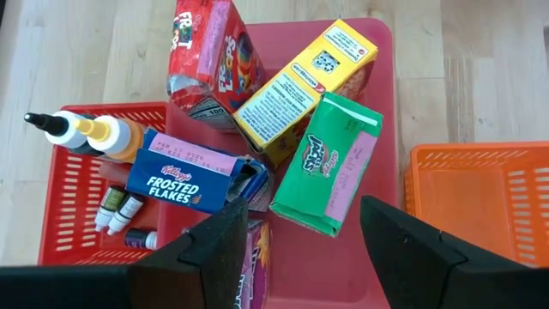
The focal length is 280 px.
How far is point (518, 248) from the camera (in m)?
0.236
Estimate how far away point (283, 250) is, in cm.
26.8
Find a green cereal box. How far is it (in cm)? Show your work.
Position in the image: (315, 193)
Endpoints: (302, 224), (355, 102)
Size in the image = √((355 - 302)² + (224 - 102)²) = 133 px
Physical size ≈ 7.6 cm
Distance from the camera = focal length · physical size / size in the image = 280 · 7.6 / 133 = 16.0 cm
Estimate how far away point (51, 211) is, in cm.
24.6
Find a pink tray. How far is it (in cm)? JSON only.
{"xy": [322, 274], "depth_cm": 26.0}
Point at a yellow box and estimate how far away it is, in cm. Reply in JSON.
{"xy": [327, 69], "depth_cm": 21.3}
